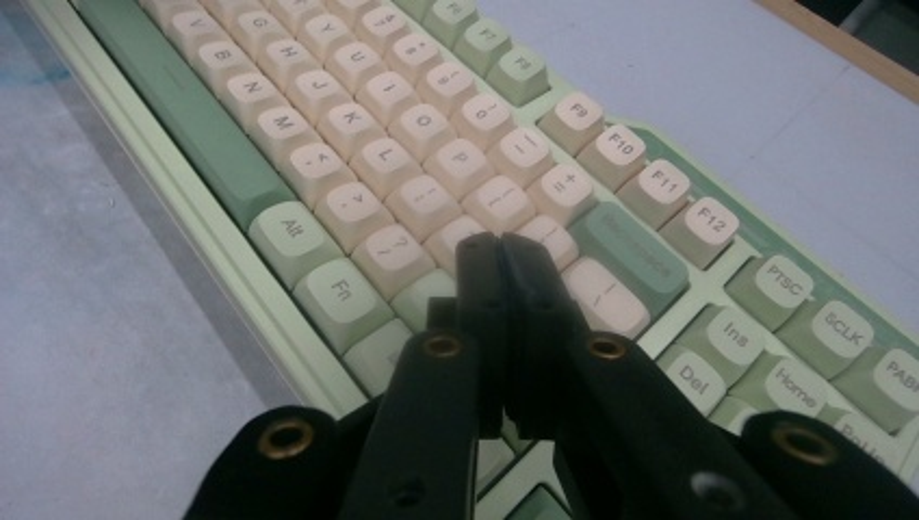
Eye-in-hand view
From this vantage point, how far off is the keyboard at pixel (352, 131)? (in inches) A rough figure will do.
6 inches
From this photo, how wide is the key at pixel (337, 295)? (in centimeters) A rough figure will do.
2 centimeters
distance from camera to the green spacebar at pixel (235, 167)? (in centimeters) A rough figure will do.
14 centimeters
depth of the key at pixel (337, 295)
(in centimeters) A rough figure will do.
12 centimeters
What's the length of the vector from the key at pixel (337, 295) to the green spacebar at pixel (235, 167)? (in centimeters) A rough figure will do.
5 centimeters
